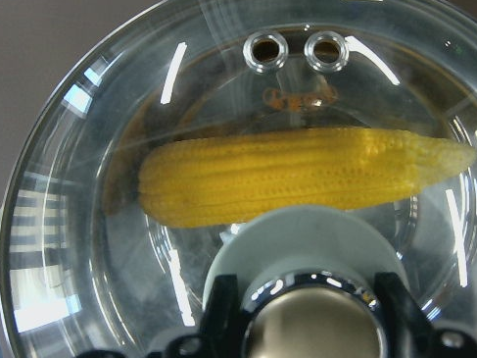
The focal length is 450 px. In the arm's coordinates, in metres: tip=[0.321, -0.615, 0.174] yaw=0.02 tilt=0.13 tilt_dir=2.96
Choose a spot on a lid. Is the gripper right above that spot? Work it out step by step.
Lid: at (281, 52)
Going straight down, the gripper lands at: (305, 297)
Error right in the image ≈ -0.013 m
Error up in the image ≈ 0.091 m
Image right, in the arm's axes = (cos(yaw), sin(yaw)) = (cos(0.02), sin(0.02)) = (1.000, 0.020)
Image up, in the arm's axes = (-sin(yaw), cos(yaw)) = (-0.020, 1.000)
Move = error right · image right + error up · image up = -0.013 · (1.000, 0.020) + 0.091 · (-0.020, 1.000) = (-0.015, 0.091) m
Goal = tip + move = (0.321, -0.615) + (-0.015, 0.091) = (0.306, -0.524) m
Distance to move = √((-0.015)² + 0.091²) = 0.092 m
Lined up (within 0.02 m)? 0.092 ≥ 0.02, so no
